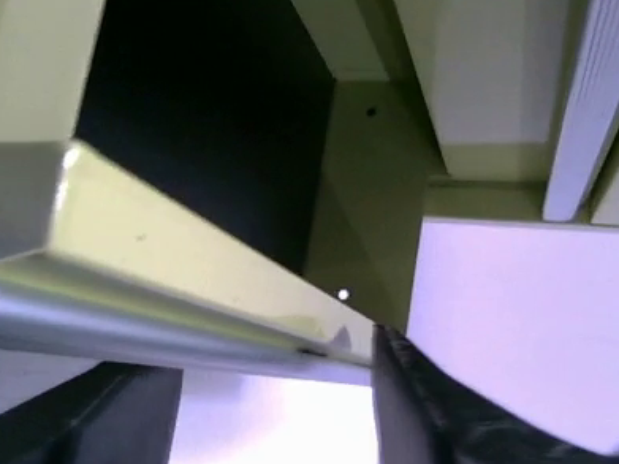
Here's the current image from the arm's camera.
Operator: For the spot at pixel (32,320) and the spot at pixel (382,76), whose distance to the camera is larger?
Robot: the spot at pixel (382,76)
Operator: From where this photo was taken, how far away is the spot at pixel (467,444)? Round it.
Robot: 7 cm
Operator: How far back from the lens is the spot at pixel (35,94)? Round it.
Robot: 7 cm
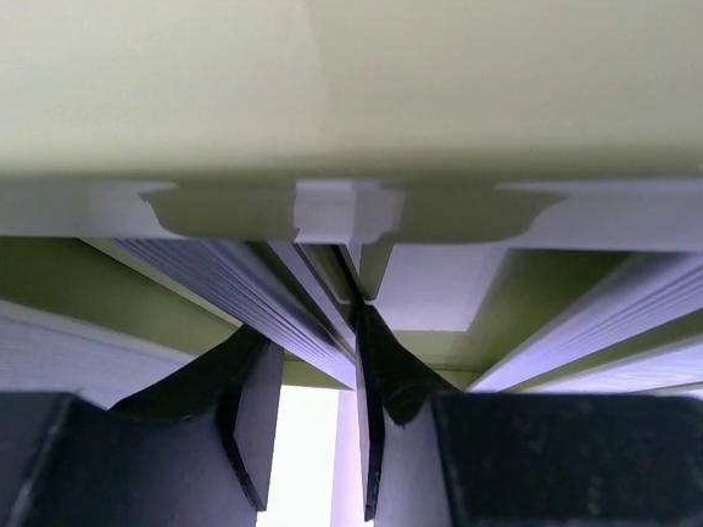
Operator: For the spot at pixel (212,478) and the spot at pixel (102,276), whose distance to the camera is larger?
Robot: the spot at pixel (102,276)
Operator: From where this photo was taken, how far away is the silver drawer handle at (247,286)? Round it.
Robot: 8 cm
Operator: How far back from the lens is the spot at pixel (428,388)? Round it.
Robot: 8 cm
